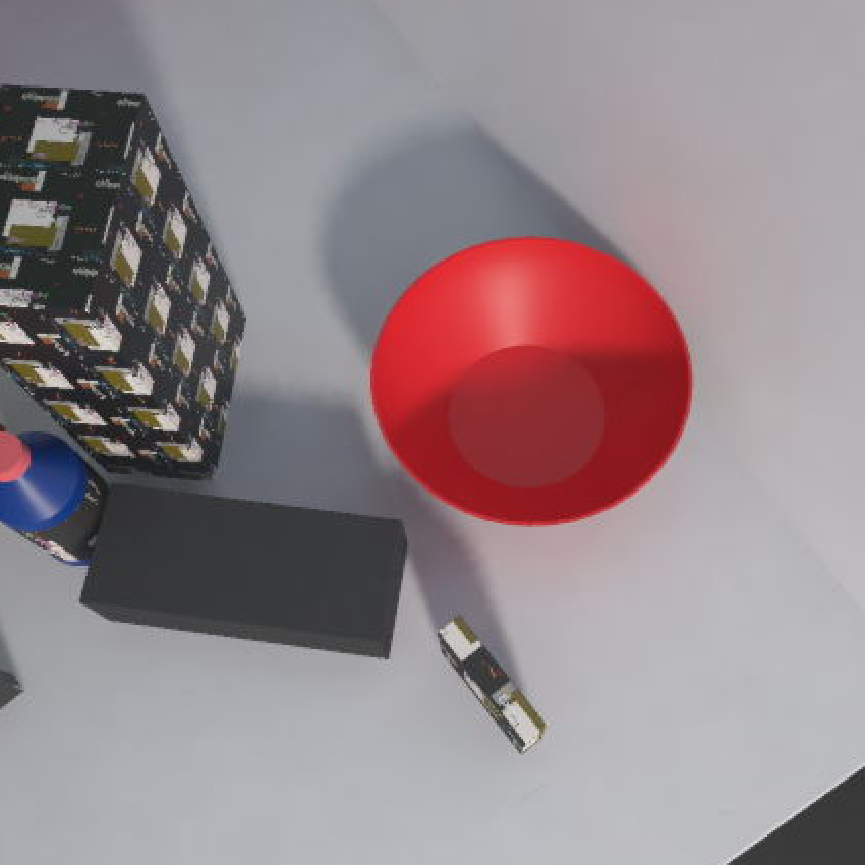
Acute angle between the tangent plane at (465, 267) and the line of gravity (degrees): 25
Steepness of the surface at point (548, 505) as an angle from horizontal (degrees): 49
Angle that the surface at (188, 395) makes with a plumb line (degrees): 0
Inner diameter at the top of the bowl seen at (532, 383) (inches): 9
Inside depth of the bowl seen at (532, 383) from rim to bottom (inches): 3
